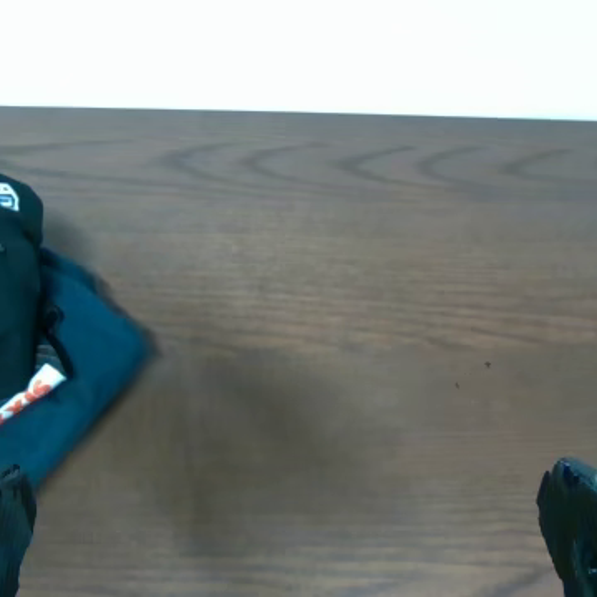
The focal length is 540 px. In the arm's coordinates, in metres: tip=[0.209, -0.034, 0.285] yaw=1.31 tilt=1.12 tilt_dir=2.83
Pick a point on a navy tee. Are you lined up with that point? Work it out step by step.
Navy tee: pixel (87, 359)
Spot straight below the gripper: below the picture
Error right in the picture ≈ -0.110 m
Error up in the picture ≈ 0.157 m
Picture right, in the arm's axes = (cos(yaw), sin(yaw)) = (cos(1.31), sin(1.31)) = (0.258, 0.966)
Picture up, in the arm's axes = (-sin(yaw), cos(yaw)) = (-0.966, 0.258)
Move = error right × picture right + error up × picture up = -0.110 × (0.258, 0.966) + 0.157 × (-0.966, 0.258) = (-0.180, -0.066) m
New position = tip + move = (0.209, -0.034) + (-0.180, -0.066) = (0.029, -0.100) m
Length of the move = √((-0.180)² + (-0.066)²) = 0.192 m
Lined up (within 0.02 m)? 0.192 ≥ 0.02, so no
